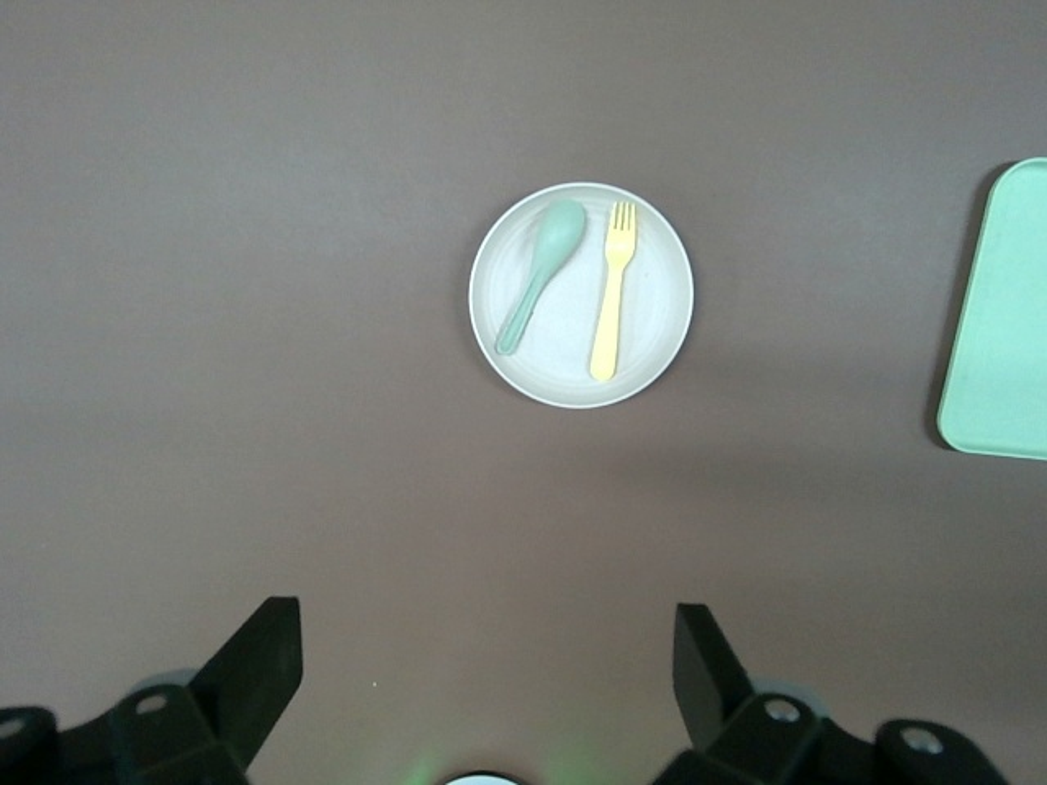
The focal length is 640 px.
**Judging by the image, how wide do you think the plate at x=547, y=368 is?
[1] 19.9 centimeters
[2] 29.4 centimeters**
1

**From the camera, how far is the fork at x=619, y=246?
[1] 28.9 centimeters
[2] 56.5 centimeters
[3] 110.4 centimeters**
2

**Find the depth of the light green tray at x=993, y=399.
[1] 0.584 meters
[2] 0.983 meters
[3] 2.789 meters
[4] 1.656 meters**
1

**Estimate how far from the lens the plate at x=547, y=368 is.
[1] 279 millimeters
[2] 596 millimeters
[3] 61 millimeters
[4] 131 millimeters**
2

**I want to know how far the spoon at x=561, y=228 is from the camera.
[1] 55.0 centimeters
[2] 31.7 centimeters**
1

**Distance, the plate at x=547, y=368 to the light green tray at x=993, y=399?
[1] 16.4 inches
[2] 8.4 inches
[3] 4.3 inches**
1

